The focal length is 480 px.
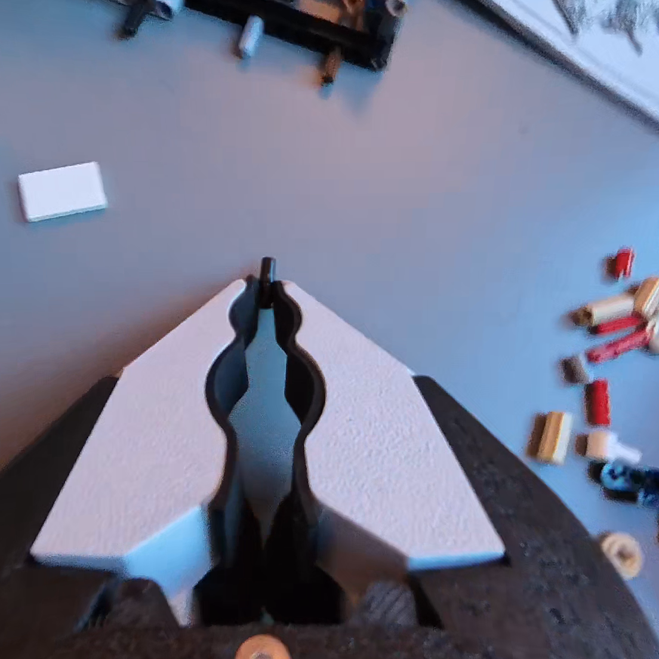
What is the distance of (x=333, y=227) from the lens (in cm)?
16.9

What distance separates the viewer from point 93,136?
0.512 feet

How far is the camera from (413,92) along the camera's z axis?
0.19 metres

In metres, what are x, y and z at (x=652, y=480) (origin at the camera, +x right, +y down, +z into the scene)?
(0.100, 0.048, 0.167)

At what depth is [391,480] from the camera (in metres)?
0.08

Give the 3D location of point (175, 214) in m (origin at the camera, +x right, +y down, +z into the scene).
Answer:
(-0.053, -0.039, 0.156)

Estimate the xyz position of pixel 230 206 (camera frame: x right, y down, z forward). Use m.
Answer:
(-0.035, -0.042, 0.162)

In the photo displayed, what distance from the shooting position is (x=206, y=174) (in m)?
0.16

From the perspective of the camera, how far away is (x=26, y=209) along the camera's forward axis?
0.465ft

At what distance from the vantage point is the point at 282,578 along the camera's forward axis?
0.14 meters

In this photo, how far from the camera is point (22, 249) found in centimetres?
14.1

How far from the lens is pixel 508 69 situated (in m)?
0.21
